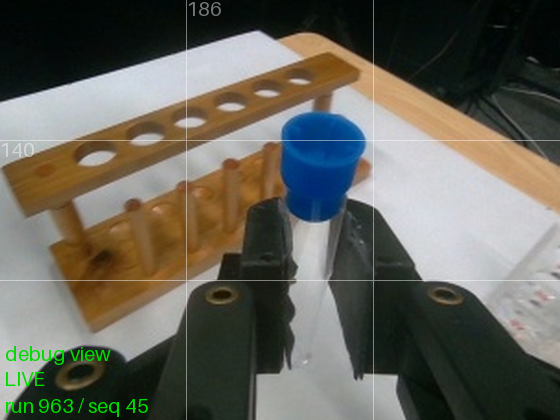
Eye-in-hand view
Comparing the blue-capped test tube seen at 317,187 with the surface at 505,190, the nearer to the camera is the blue-capped test tube seen at 317,187.
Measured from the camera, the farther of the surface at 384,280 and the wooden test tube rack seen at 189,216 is the wooden test tube rack seen at 189,216.
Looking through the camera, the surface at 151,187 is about 31.9 centimeters away.
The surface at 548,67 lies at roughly 188.8 centimeters from the camera.
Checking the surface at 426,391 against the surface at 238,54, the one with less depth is the surface at 426,391.
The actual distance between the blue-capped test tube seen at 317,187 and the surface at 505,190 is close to 33.7 centimeters.
